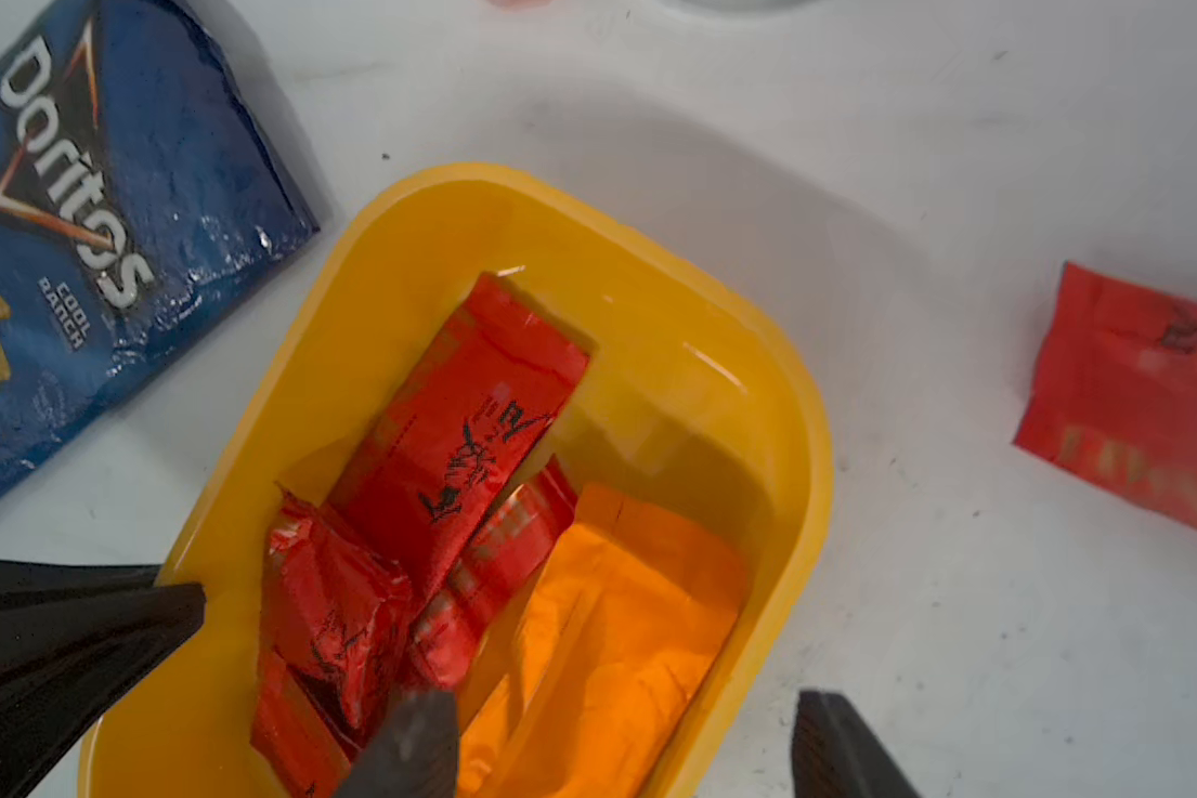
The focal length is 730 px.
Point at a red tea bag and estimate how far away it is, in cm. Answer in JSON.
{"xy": [504, 556], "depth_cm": 25.0}
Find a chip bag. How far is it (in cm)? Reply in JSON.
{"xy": [92, 208], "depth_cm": 30.9}
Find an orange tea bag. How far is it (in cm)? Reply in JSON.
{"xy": [641, 583], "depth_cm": 21.3}
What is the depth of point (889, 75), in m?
0.259
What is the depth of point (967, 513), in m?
0.234
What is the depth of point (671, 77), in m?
0.279
